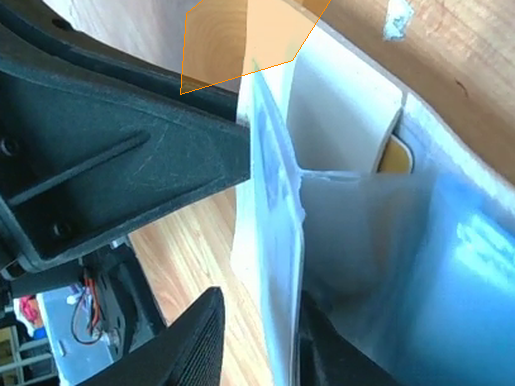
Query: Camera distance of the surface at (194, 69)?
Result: The surface at (194, 69) has a depth from the camera of 21.4 centimetres.
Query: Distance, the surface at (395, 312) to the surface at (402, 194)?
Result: Measured point to point, the surface at (395, 312) and the surface at (402, 194) are 2.6 centimetres apart.
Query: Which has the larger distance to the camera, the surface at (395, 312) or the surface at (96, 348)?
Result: Of the surface at (395, 312) and the surface at (96, 348), the more distant from the viewpoint is the surface at (96, 348).
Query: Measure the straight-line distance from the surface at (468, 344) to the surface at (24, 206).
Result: Measured point to point, the surface at (468, 344) and the surface at (24, 206) are 13.4 centimetres apart.
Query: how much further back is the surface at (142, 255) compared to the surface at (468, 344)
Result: Relative to the surface at (468, 344), the surface at (142, 255) is further back by 22.8 centimetres.
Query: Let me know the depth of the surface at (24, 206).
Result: Seen from the camera, the surface at (24, 206) lies at a depth of 17.0 centimetres.
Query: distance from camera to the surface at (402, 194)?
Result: In camera coordinates, the surface at (402, 194) has a depth of 11.2 centimetres.
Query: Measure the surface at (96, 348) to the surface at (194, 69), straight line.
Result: The distance of the surface at (96, 348) from the surface at (194, 69) is about 32.4 centimetres.
